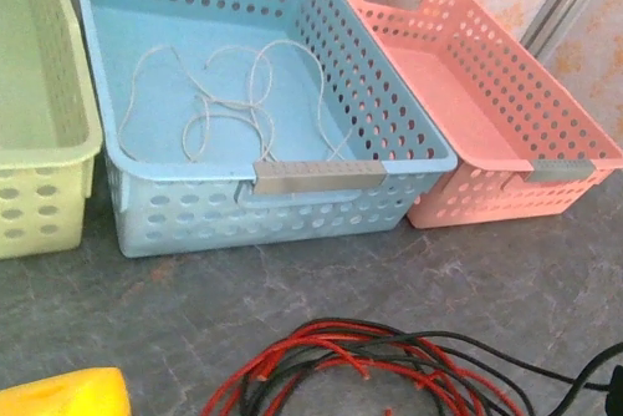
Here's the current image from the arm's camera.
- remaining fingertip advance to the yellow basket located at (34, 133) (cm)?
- 22.3 cm
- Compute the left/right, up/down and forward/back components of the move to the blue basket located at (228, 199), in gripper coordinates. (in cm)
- 7.4 cm left / 3.7 cm down / 16.9 cm forward
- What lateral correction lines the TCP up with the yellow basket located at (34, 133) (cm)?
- 20.9 cm left
